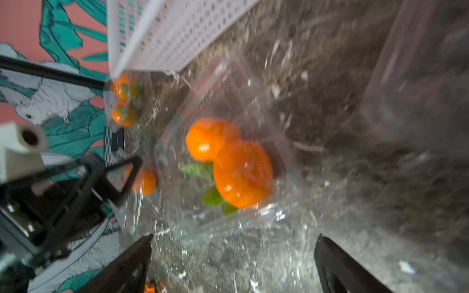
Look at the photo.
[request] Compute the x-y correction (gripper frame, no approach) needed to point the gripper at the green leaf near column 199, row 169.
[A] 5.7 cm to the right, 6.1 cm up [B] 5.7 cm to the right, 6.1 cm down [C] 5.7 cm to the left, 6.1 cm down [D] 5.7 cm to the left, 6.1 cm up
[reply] C
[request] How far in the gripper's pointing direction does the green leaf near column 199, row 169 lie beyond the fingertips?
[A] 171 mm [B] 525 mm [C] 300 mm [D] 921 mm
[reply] A
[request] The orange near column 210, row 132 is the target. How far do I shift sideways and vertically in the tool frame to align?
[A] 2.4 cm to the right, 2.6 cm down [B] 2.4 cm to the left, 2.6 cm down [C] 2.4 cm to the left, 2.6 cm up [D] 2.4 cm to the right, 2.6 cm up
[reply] C
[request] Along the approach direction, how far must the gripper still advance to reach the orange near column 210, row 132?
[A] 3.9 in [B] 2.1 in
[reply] A
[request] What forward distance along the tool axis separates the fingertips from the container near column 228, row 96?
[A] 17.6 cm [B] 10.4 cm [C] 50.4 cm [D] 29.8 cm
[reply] A
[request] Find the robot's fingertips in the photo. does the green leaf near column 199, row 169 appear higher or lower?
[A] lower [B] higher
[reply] B
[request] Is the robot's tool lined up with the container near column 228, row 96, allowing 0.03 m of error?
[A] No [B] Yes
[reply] A
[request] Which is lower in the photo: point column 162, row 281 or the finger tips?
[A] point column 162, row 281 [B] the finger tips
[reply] A
